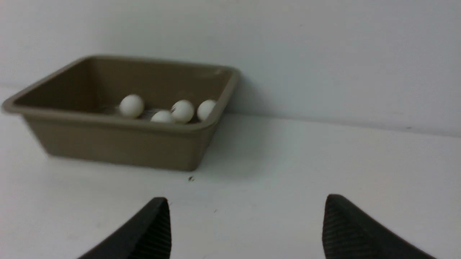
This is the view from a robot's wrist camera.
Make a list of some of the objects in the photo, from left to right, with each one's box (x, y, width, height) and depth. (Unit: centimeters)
brown plastic bin: [3, 56, 237, 115]; 58.4 cm
white ball: [119, 94, 25, 24]; 58.5 cm
white ball: [151, 110, 23, 13]; 54.5 cm
white ball: [171, 100, 23, 23]; 57.1 cm
white ball: [197, 100, 19, 21]; 58.0 cm

